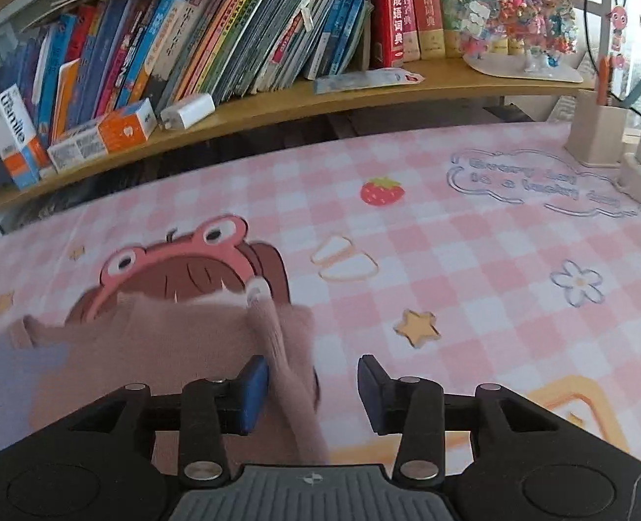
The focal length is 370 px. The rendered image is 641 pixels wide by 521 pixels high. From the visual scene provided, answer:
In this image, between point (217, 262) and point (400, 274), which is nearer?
point (400, 274)

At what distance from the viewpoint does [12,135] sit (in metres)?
0.34

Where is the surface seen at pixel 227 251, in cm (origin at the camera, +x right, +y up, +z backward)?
(-7.3, 0.7, -28.4)

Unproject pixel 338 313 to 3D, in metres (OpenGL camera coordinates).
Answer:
(0.011, -0.033, -0.227)

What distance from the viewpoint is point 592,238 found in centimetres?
23.9

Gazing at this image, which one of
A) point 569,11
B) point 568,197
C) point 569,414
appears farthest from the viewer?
point 569,11

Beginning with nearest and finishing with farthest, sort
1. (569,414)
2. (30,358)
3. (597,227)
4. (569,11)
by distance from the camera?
(569,414), (30,358), (597,227), (569,11)

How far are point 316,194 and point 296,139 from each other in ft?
0.86

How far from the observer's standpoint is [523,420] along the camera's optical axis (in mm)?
72

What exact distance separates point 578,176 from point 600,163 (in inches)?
1.79

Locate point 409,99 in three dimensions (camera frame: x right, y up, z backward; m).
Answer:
(0.102, 0.185, -0.384)

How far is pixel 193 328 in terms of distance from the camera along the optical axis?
0.21 metres

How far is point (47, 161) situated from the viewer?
0.40 meters

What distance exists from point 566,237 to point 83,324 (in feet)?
1.26

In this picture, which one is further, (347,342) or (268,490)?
(347,342)

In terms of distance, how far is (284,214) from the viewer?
30.7 cm

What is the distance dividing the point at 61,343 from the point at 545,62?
627 millimetres

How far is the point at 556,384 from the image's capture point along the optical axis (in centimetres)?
16.7

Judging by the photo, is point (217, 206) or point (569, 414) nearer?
point (569, 414)

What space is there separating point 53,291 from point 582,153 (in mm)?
556

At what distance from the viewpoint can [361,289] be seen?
23.8 centimetres

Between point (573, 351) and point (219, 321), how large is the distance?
21.6cm

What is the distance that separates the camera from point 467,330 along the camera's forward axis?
0.668 feet
